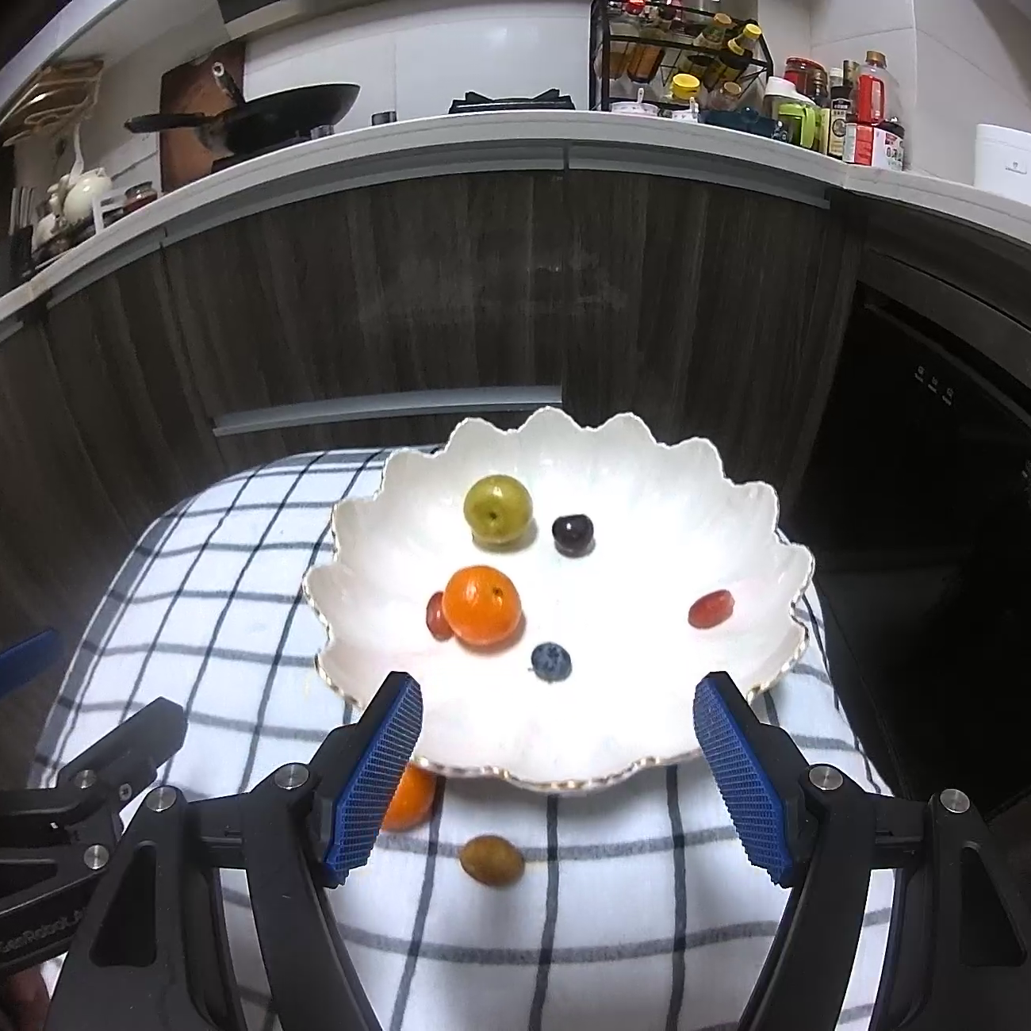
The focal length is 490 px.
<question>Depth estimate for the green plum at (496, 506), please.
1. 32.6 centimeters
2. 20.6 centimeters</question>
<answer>1</answer>
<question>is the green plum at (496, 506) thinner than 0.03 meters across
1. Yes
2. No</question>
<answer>2</answer>
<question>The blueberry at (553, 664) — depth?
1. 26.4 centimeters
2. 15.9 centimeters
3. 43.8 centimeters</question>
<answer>1</answer>
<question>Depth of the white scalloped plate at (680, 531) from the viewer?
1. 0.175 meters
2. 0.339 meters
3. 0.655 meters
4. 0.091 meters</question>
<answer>2</answer>
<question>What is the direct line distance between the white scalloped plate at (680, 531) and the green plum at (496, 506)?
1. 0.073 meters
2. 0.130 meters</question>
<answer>2</answer>
